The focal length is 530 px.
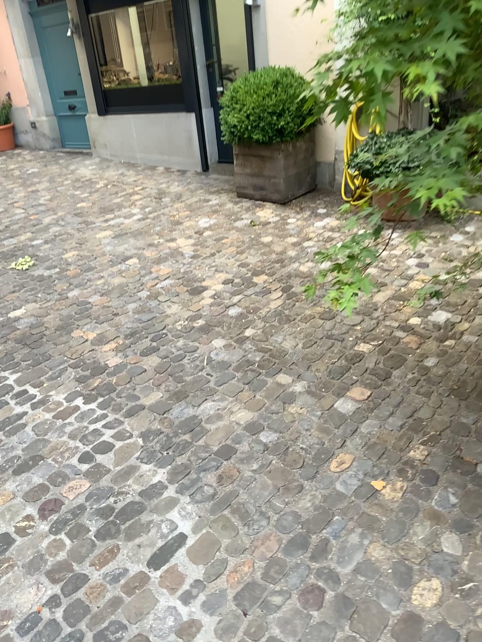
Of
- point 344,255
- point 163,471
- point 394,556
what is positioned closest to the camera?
point 344,255

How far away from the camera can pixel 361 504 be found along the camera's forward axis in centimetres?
185

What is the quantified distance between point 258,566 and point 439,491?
2.27ft

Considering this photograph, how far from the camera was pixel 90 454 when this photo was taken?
7.14 feet

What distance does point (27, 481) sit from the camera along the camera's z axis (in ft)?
6.74

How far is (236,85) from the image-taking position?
15.8ft

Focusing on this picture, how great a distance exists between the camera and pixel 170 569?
5.51 ft

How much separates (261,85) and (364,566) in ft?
13.6

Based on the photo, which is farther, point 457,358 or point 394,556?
point 457,358

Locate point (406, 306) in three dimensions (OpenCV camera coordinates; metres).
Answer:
(0.97, -0.05, 3.10)

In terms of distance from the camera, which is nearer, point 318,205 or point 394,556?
point 394,556

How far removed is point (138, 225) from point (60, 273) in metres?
1.05

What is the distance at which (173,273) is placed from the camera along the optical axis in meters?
3.77

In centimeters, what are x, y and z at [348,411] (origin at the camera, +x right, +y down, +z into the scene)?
(47, 42, 231)

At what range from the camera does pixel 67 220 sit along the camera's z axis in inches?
196

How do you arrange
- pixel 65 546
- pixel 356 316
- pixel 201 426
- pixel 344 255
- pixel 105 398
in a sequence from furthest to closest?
1. pixel 356 316
2. pixel 105 398
3. pixel 201 426
4. pixel 65 546
5. pixel 344 255

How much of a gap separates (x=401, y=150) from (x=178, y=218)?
3.74 metres

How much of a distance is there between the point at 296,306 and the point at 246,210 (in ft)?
6.49

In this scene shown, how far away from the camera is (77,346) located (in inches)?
116

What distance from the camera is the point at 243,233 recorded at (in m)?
4.40

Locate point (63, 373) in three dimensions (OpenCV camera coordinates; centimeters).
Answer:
(-90, 30, 272)

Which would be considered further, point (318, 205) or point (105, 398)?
point (318, 205)

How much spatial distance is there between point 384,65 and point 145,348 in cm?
219
